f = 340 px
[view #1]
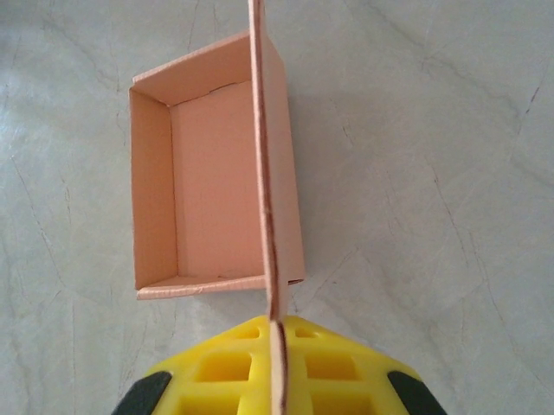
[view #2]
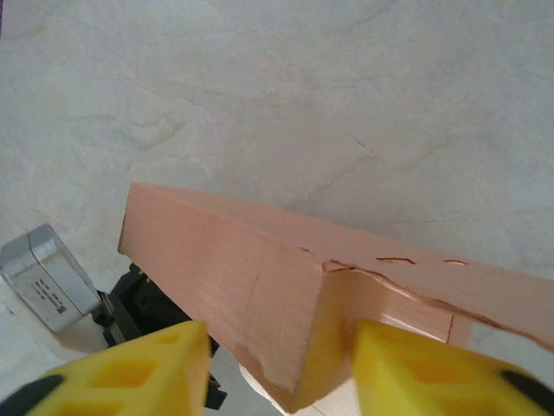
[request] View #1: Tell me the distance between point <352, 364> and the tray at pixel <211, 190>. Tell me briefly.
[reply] About 199 millimeters apart.
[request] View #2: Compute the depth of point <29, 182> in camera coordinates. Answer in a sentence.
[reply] I'd estimate 453 millimeters.
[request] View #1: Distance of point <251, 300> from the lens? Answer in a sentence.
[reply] It's about 237 millimeters away.
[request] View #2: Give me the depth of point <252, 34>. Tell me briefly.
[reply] 340 millimeters from the camera.
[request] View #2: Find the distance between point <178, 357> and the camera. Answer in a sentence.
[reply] It's about 72 millimeters away.
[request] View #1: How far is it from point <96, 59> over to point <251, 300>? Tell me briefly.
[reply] Approximately 256 millimeters.
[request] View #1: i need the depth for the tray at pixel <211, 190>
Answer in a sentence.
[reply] The depth is 253 millimeters.
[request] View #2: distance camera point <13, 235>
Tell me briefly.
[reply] Estimated at 462 millimeters.
